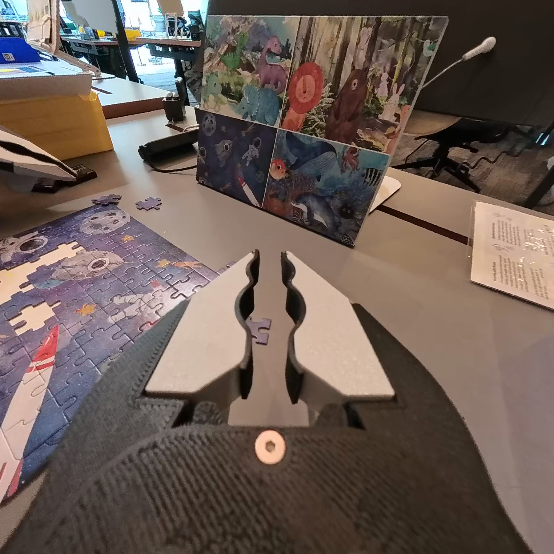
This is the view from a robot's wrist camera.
Question: Tell me the distance from the viewpoint to the worktop at pixel 408,332. In mm, please. Answer in a sentence.
Answer: I'd say 239 millimetres.

Question: Looking from the camera, how much further away is the point at 169,242 than the point at 203,478 in mm? Tell me briefly.
Answer: 272 millimetres behind.

Question: How far back is the point at 14,417 relative to the point at 206,392, as seen by the camera in mm? Tell me briefly.
Answer: 110 millimetres more distance.

